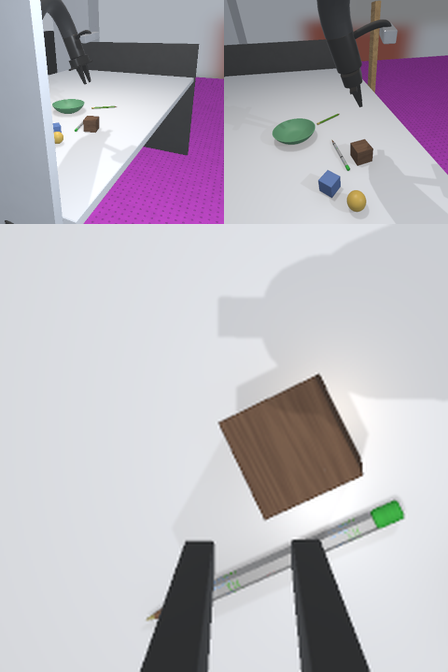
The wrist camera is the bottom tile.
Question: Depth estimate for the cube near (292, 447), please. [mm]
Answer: About 288 millimeters.

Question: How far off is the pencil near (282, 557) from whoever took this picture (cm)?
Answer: Maybe 33.8 centimeters.

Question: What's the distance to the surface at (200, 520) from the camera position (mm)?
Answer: About 354 millimeters from the camera.

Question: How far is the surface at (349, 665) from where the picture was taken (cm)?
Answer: Roughly 10.6 centimeters from the viewpoint.

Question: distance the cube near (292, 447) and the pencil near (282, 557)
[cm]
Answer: ~7.5 centimeters

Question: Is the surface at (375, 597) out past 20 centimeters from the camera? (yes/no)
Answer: Yes

